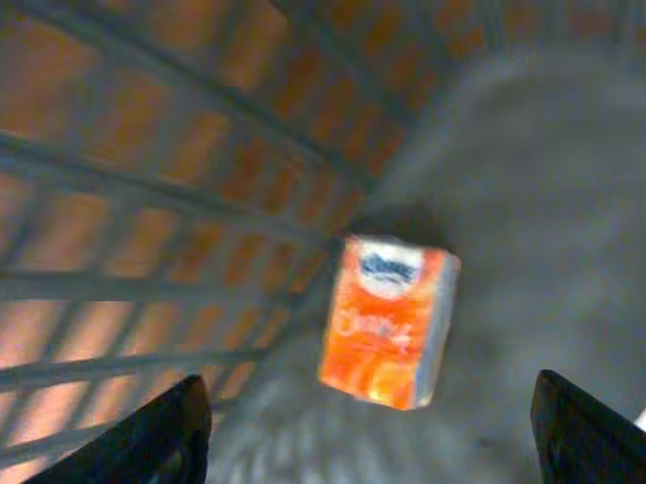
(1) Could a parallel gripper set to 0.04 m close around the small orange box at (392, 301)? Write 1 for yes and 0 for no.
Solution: 0
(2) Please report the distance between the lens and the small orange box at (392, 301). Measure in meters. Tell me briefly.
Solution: Looks like 0.204 m.
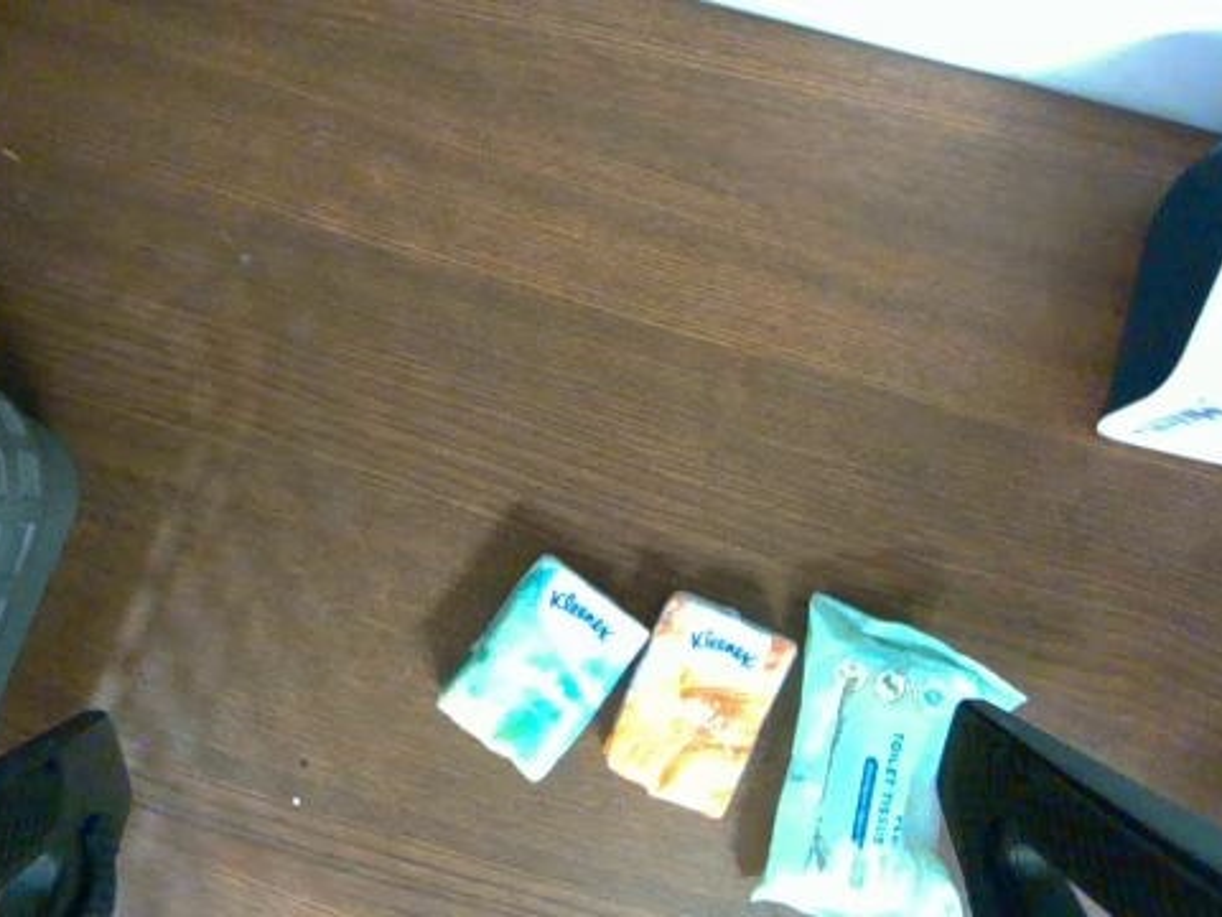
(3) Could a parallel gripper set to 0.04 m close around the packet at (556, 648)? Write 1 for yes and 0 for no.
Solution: 0
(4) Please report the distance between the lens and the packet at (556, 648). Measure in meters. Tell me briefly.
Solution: Looks like 0.327 m.
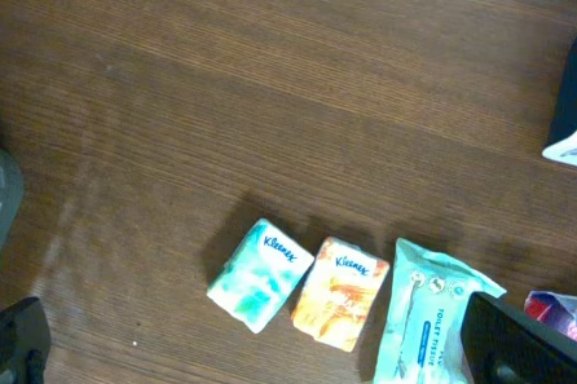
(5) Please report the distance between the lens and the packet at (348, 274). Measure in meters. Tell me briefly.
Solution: Looks like 0.328 m.
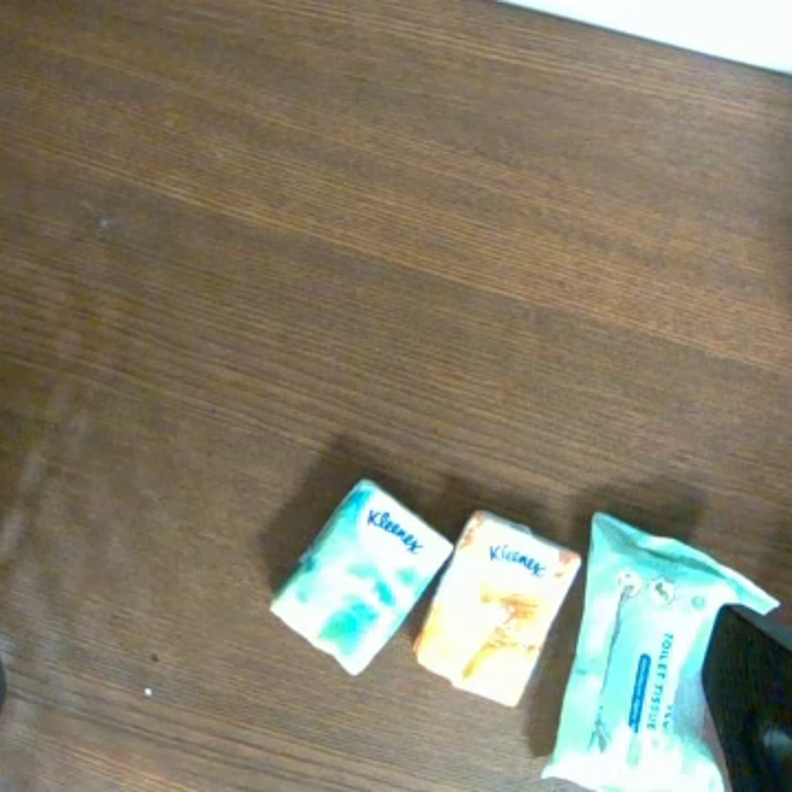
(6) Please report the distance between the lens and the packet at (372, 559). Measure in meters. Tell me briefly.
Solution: Looks like 0.327 m.
